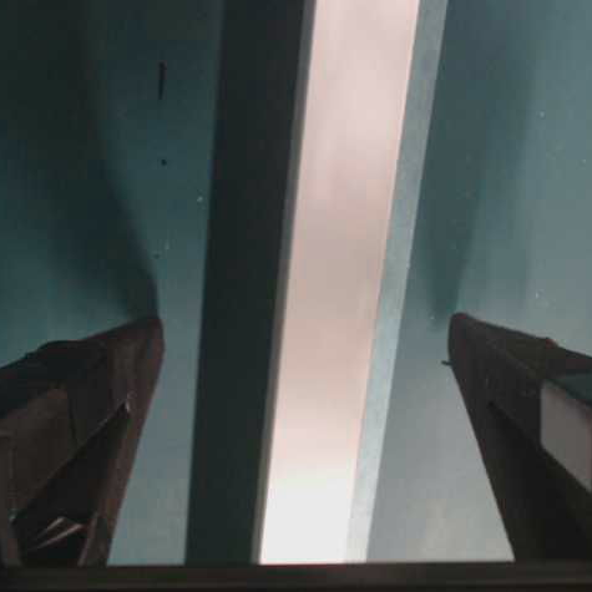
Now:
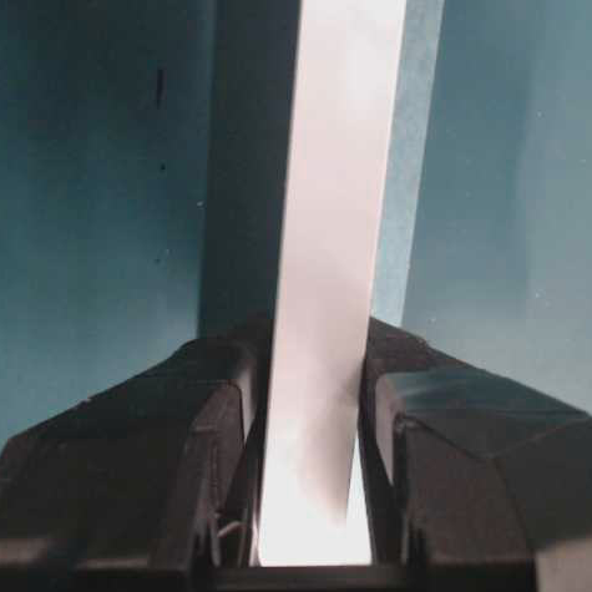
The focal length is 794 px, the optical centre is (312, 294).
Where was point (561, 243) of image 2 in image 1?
[561, 244]
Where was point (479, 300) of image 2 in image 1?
[478, 300]
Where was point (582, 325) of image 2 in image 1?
[581, 326]
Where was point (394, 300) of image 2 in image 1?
[394, 300]
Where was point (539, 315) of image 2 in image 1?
[537, 316]
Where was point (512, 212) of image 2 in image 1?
[513, 212]
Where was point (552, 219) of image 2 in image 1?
[553, 220]
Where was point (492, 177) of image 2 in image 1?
[494, 177]
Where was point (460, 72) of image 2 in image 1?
[463, 71]
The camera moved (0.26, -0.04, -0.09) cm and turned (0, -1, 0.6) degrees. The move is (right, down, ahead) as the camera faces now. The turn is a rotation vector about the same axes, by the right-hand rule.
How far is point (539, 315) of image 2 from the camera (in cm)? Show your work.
Match in image 1: (537, 316)
Lens distortion: small
Without the rotation = (537, 316) rotated by (0, 1, -0.6) degrees = (552, 314)
Shift in x = 552 - 539 = 13 px
Pixels from centre = 552 - 312 = 240 px
Depth = (focal length × move right - pixels from centre × move ahead) / shift = (794 × 0.26 - 240 × (-0.09)) / 13 = (206.44 - (-21.6)) / 13 = 228.04 / 13 = 17.5 cm
